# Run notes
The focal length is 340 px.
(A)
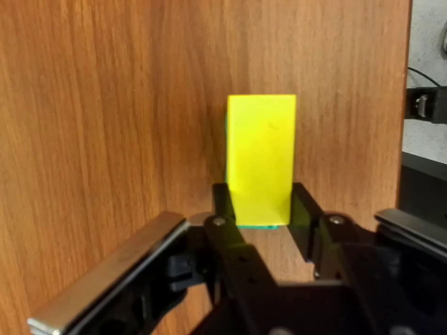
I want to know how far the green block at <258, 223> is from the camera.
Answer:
6.3 inches
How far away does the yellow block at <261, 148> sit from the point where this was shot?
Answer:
6.0 inches
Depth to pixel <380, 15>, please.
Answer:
7.8 inches
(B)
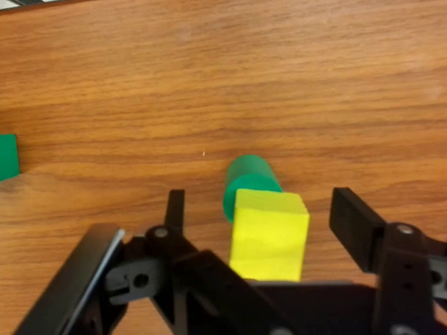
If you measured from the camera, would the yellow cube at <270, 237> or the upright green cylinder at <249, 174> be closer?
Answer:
The yellow cube
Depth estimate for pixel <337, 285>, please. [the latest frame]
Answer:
3.9 inches
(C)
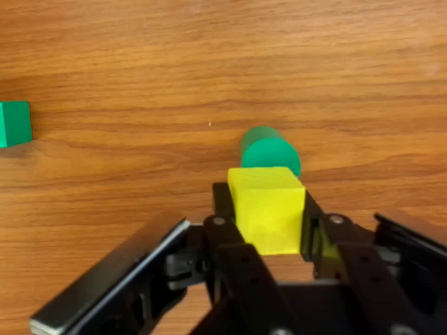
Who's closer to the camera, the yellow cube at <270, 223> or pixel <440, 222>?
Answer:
The yellow cube at <270, 223>
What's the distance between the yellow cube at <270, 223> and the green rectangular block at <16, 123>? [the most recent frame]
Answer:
7.3 inches
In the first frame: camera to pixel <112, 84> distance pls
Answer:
7.4 inches
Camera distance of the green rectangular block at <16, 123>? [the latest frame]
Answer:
8.8 inches
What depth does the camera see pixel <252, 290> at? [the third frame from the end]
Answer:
3.3 inches
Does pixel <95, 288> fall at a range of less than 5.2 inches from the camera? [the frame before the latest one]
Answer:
Yes
